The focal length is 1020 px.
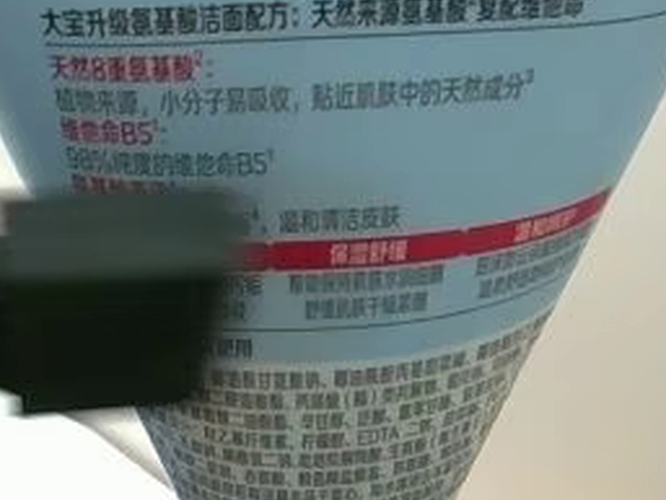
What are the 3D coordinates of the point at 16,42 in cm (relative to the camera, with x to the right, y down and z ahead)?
(-2.6, -1.7, 8.3)

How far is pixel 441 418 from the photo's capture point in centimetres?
10.9

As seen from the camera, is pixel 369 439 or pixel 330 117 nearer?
pixel 330 117

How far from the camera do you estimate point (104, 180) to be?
8.9 cm

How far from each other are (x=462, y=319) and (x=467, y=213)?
1.3 cm

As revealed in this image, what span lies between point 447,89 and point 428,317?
0.076 ft

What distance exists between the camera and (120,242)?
86 millimetres

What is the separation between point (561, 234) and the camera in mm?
98

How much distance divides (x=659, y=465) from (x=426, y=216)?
1.259 ft

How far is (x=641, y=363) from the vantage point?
432mm

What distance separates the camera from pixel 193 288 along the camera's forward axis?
87 millimetres

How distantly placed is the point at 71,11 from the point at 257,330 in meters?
0.03

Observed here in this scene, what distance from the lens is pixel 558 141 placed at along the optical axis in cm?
8.9

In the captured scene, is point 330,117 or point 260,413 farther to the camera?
point 260,413

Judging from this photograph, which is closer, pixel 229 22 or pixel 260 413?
pixel 229 22

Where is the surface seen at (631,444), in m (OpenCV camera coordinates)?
(0.129, 0.085, 0.442)

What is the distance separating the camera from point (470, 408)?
0.365 feet

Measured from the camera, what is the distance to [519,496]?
47.7cm

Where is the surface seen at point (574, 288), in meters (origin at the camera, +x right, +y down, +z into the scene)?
(0.102, 0.018, 0.442)

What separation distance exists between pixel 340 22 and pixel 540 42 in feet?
0.05
